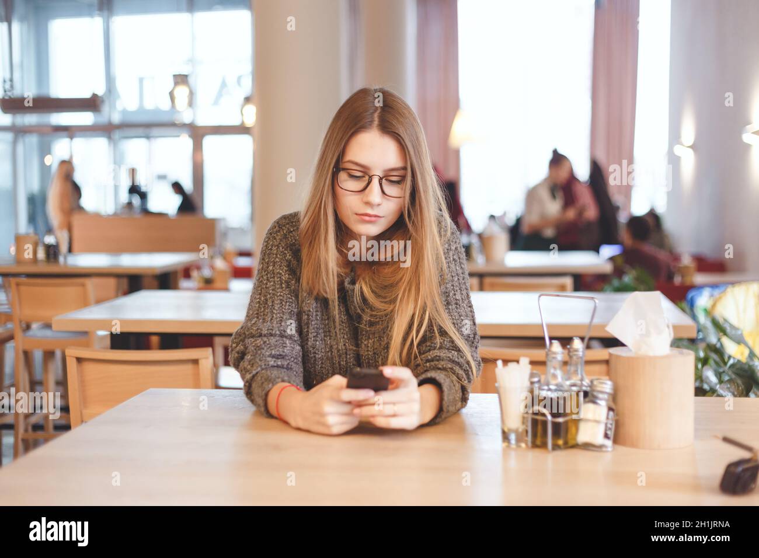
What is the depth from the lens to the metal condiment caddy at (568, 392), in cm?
109.7
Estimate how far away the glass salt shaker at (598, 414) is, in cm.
108.8
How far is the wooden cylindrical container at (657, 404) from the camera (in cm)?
109.1
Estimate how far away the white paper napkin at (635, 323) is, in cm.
112.6
